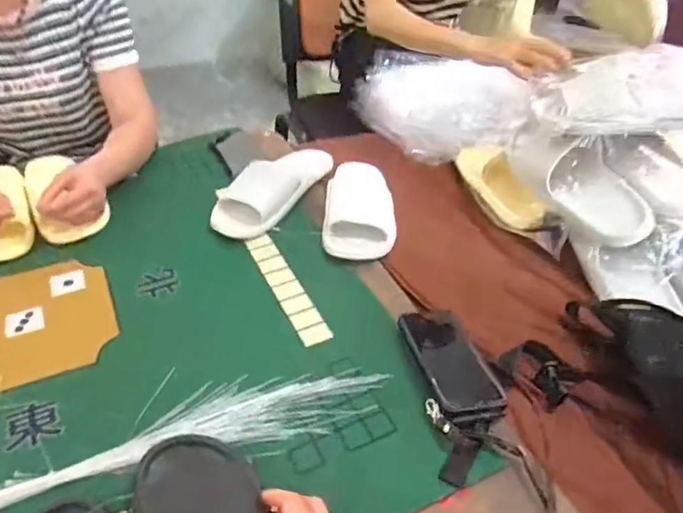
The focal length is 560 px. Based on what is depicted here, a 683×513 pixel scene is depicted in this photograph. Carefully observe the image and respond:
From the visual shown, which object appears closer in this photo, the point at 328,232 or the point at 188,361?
the point at 188,361

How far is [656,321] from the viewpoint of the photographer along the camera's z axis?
63.9cm

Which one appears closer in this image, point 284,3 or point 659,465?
point 659,465

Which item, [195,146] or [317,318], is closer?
[317,318]

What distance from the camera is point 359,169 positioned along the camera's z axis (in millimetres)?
959

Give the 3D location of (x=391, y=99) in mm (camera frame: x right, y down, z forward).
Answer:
(113, -357, 1262)

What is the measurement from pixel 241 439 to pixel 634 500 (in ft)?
1.277

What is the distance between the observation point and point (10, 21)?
98.7 cm

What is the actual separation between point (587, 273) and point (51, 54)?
3.284ft

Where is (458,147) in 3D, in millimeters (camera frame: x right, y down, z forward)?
(230, -215, 1095)

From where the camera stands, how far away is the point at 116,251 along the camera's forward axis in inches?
33.24

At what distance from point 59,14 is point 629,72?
38.36 inches

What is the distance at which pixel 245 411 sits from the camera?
603 millimetres

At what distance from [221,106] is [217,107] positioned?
0.032 m

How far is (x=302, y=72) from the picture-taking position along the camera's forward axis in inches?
101.79

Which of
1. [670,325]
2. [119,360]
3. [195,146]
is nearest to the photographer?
[670,325]

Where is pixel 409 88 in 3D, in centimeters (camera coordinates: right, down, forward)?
(15.3, -38.0, 125.3)

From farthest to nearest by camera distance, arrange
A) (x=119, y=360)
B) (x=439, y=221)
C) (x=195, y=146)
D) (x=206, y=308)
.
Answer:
(x=195, y=146) > (x=439, y=221) > (x=206, y=308) > (x=119, y=360)

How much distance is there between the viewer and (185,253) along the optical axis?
0.831 metres

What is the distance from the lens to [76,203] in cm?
84.3

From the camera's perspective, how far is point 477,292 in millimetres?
779

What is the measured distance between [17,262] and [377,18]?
0.841 metres

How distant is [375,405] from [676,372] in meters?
0.321
